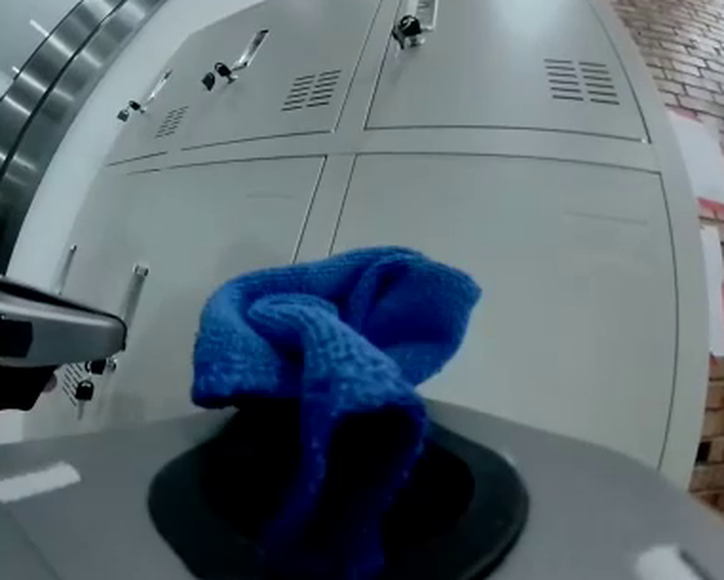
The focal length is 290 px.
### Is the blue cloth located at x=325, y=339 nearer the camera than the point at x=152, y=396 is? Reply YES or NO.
YES.

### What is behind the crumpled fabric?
A set of pale grey metal lockers is behind the fabric.

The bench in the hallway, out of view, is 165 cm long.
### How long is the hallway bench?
The hallway bench is 165 cm long.

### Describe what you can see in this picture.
A crumpled blue cloth is in the foreground, over a black part on a grey surface. Behind it is a bank of pale grey metal lockers with handles and keys in some of the locks. Part of a brick surface shows on the right and a shiny metal surface at the top left.

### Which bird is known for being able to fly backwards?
The hummingbird

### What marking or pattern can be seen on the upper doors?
They have groups of short, parallel vent slots.

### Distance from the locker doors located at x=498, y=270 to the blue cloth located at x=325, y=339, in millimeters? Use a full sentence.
The direct distance between the blue cloth located at x=325, y=339 and the locker doors located at x=498, y=270 works out to 156 millimeters.

